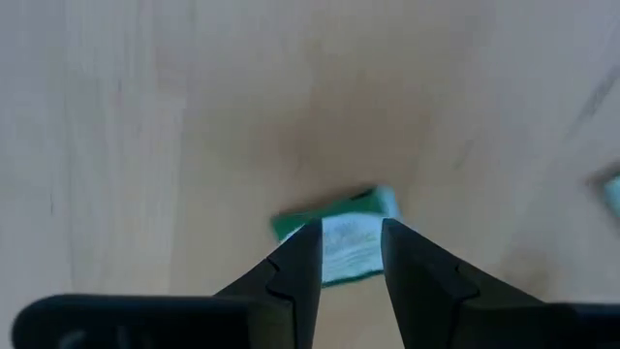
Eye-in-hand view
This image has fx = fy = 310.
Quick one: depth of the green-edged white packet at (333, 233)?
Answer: 5.2 inches
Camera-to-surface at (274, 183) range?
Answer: 5.2 inches
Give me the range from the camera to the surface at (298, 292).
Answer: 2.6 inches
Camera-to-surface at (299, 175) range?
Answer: 5.2 inches
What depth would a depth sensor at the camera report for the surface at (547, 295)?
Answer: 5.8 inches
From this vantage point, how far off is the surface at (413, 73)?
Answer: 4.6 inches
